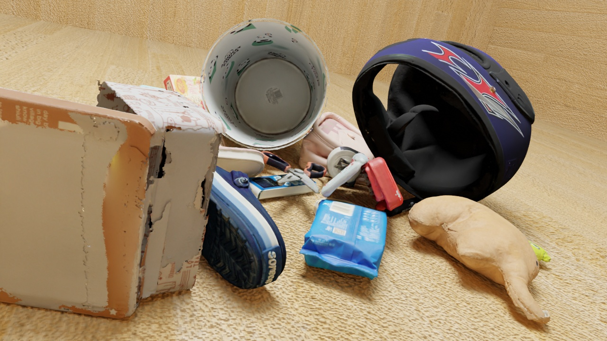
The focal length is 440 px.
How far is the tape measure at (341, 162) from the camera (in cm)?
79.3
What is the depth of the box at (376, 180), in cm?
67.1
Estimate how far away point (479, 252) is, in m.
0.534
